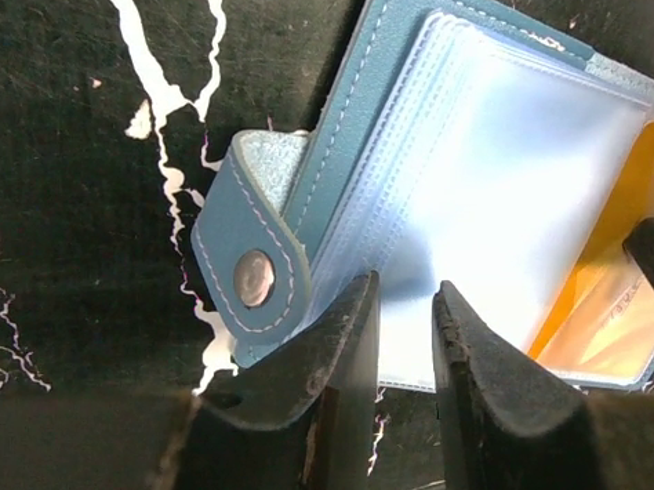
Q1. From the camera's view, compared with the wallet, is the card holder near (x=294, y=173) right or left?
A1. Left.

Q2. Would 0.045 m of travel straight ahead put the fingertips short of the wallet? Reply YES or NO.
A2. NO.

